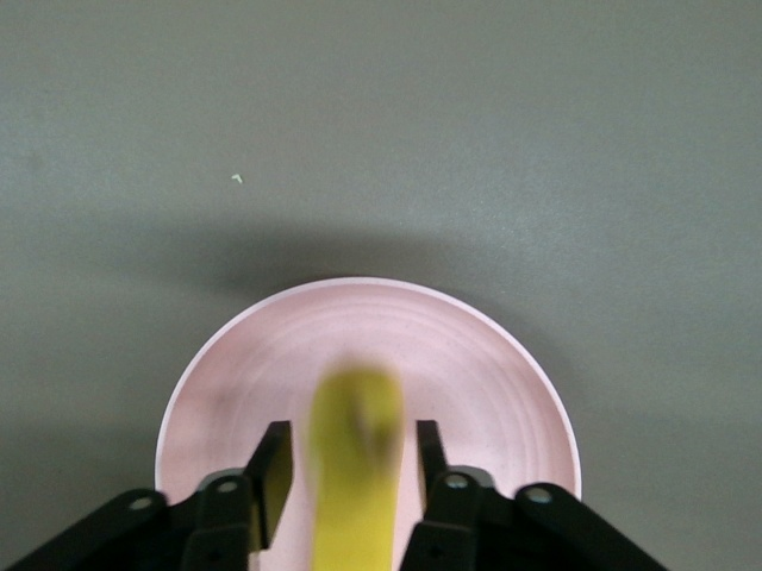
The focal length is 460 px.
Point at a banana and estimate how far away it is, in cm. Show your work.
Pixel: (354, 470)
Edges: (307, 468), (399, 468)
Size in the image = 399 - 307 = 92 px
Physical size ≈ 4.2 cm
Depth = focal length × physical size / size in the image = 460 × 4.2 / 92 = 21.0 cm
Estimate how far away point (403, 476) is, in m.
0.219
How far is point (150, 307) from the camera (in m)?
0.237
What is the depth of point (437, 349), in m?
0.221
